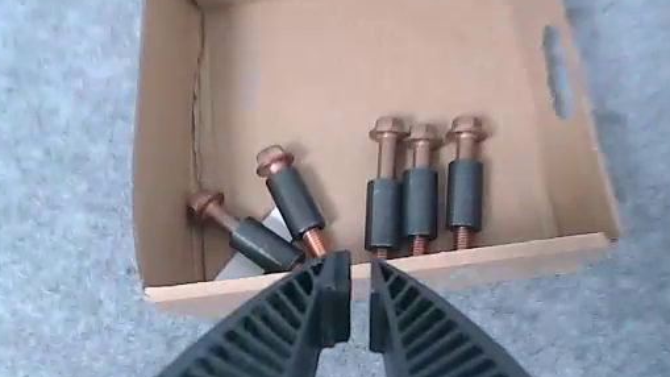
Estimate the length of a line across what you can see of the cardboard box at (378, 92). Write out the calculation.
Physical size ≈ 19.9 cm
Opposite edges: (135, 128), (577, 63)
Size in pixels = √((577 - 135)² + (128 - 63)²) = 447 px
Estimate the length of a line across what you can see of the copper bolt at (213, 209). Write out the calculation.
Physical size ≈ 1.6 cm
Opposite edges: (210, 222), (218, 191)
Size in pixels = √((218 - 210)² + (222 - 191)²) = 32 px
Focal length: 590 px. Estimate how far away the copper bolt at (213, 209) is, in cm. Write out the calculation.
Distance = focal length · physical size / size in pixels = 590 · 1.6 / 32 = 29.5 cm
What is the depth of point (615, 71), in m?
0.33
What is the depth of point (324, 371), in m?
0.29
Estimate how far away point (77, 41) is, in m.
0.35
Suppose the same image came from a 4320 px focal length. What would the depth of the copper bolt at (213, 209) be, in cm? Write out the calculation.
Distance = focal length · physical size / size in pixels = 4320 · 1.6 / 32 = 216.0 cm
